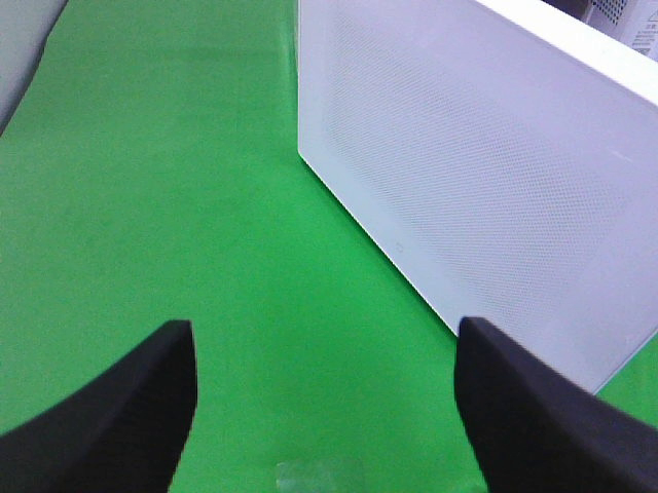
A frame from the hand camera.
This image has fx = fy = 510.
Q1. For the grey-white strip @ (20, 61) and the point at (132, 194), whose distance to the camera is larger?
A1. the grey-white strip @ (20, 61)

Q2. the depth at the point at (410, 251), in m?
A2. 0.408 m

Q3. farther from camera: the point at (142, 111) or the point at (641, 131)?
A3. the point at (142, 111)

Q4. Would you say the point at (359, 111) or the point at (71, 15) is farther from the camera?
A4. the point at (71, 15)

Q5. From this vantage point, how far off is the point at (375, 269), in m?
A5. 0.446 m

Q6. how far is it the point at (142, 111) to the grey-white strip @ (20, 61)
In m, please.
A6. 0.232 m

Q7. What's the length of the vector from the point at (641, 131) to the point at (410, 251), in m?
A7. 0.217 m

